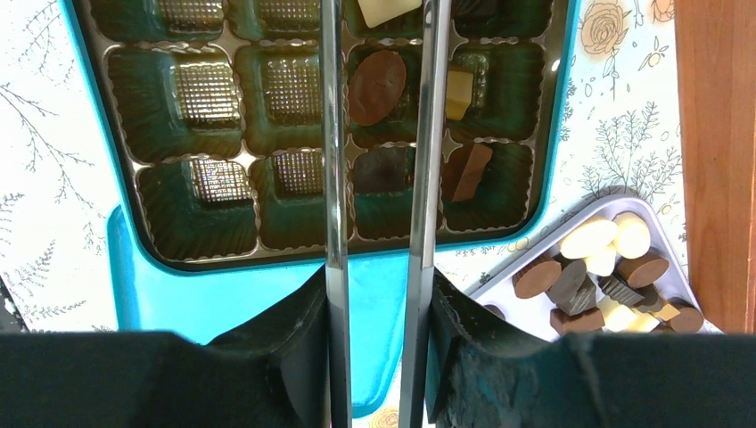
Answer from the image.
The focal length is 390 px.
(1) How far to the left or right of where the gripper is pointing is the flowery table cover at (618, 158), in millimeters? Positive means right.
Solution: 161
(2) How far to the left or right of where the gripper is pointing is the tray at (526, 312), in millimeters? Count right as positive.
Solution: 115
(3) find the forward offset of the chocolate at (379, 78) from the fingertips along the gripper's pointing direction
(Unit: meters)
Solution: 0.081
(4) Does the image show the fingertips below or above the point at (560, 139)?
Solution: below
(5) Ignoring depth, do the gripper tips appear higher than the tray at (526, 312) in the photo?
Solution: yes
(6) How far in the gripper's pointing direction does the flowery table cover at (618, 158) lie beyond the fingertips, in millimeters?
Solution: 115
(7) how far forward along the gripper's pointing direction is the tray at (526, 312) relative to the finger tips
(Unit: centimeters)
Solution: 5.7
